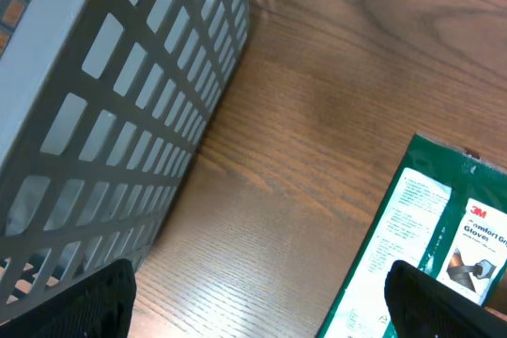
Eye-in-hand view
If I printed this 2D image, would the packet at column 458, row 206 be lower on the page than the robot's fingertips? No.
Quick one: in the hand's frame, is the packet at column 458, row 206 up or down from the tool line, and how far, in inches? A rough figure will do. 4 inches down.
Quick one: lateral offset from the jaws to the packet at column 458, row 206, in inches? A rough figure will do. 8 inches to the right.
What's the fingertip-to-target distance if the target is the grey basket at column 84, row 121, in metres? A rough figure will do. 0.10 metres.
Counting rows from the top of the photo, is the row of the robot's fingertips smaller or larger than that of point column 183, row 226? Larger.
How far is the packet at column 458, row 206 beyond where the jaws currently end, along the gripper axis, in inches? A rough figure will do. 8 inches.
